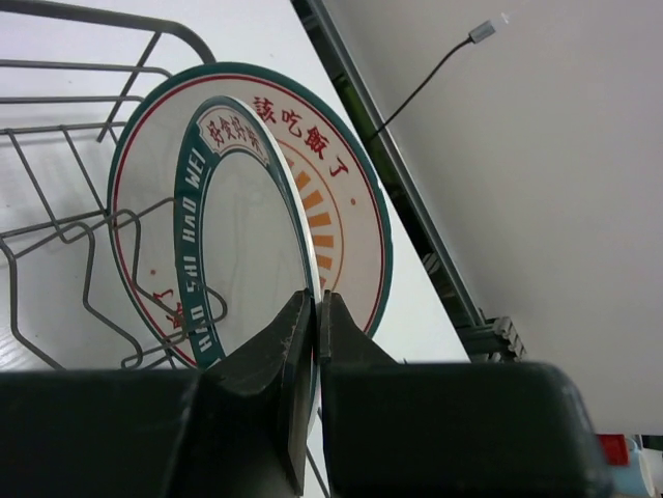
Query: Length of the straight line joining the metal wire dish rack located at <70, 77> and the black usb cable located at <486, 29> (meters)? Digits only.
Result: 0.505
